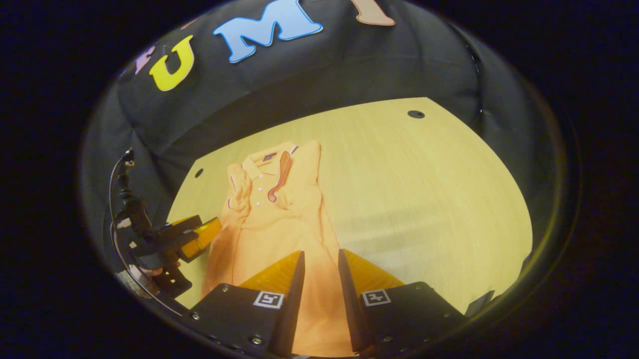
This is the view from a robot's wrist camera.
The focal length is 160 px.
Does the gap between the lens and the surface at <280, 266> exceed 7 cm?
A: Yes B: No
A: Yes
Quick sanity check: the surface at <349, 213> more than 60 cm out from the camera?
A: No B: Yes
A: No
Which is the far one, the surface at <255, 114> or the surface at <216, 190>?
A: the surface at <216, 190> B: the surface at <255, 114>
B: the surface at <255, 114>
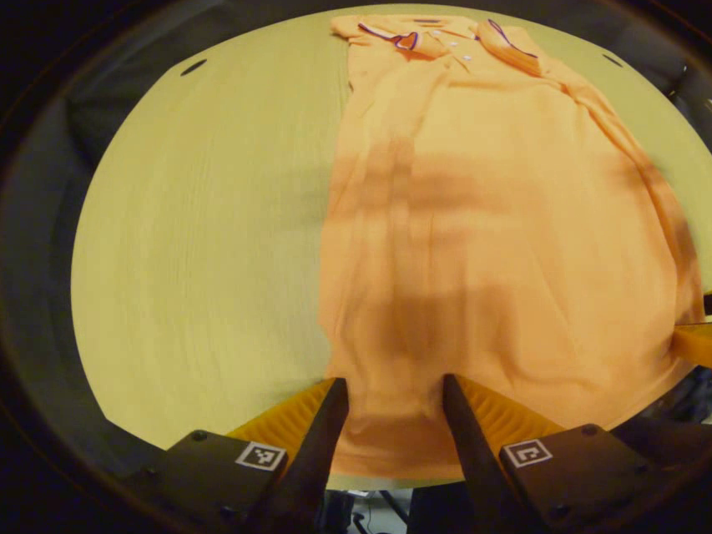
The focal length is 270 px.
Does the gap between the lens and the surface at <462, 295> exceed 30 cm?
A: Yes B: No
B: No
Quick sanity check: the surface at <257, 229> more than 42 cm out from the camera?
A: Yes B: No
B: No
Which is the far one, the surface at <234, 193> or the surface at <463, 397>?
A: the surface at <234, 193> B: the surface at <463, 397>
A: the surface at <234, 193>
